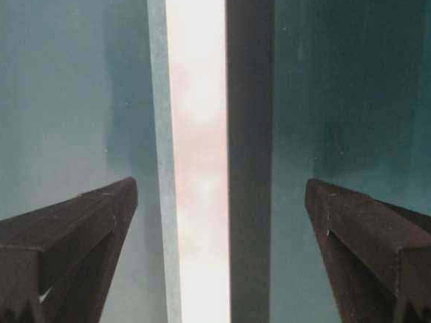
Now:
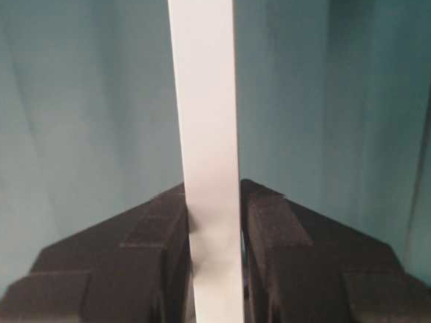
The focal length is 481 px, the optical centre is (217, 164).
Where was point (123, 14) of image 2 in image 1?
[23, 122]
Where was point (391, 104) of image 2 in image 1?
out of view
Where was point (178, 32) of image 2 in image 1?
moved
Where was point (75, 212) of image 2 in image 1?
out of view
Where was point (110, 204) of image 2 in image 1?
out of view
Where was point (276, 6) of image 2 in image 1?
[351, 116]
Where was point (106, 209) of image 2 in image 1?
out of view
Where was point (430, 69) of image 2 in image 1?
out of view
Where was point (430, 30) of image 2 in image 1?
out of view
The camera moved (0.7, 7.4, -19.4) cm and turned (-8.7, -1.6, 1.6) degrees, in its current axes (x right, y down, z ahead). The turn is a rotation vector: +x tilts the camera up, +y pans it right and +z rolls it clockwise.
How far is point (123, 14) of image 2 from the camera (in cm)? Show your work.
Same point in image 1: (23, 122)
Lens distortion: small
With the camera's turn undone = (23, 122) rotated by (8.7, 1.6, -1.6) degrees = (32, 53)
Shift in x = 32 - 123 = -91 px
Pixels from centre = 32 - 217 = -185 px
Depth = (focal length * move right - pixels from centre * move ahead) / shift = (481 * 0.7 - (-185) * (-19.4)) / (-91) = (336.7 - 3589) / (-91) = -3252.3 / (-91) = 35.7 cm
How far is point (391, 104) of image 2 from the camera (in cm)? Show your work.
Same point in image 1: out of view, so can't triangulate
Depth by eye: about 38.4 cm
